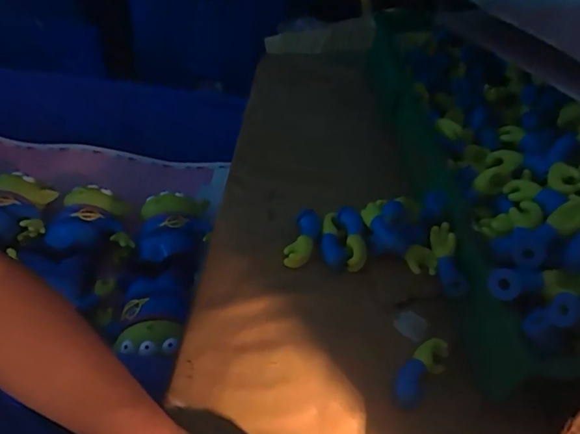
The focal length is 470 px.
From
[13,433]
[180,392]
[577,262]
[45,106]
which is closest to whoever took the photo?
[577,262]

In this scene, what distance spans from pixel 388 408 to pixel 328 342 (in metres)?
0.071

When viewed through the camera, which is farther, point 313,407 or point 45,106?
point 45,106

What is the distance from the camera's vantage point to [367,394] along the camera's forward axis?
37.1 cm

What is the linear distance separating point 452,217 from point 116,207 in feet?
1.677

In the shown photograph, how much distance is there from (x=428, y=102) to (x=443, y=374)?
1.247 feet

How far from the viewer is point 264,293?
429 millimetres

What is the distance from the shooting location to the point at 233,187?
54.9 centimetres

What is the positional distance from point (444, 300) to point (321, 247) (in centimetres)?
12.4

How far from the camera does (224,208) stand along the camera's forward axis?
0.535 m

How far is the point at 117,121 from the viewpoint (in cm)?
92.3

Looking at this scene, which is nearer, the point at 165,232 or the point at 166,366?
the point at 166,366

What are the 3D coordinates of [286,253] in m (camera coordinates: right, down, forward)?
(-0.004, 0.036, 0.459)

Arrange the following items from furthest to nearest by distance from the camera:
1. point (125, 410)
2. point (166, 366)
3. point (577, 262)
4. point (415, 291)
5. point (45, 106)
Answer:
1. point (45, 106)
2. point (166, 366)
3. point (415, 291)
4. point (577, 262)
5. point (125, 410)

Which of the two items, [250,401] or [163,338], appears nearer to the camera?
[250,401]

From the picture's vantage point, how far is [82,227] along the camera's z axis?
0.677m

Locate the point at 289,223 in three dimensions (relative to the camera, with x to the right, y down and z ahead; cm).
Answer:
(0.0, 0.7, 49.9)

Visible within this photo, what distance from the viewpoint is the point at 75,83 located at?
979 mm

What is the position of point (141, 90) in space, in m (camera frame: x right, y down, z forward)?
(-0.289, -0.246, 0.904)

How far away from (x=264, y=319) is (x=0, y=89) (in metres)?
0.893

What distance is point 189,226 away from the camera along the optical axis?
2.213ft

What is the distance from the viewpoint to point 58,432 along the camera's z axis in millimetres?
629

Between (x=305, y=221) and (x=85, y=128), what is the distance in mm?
637
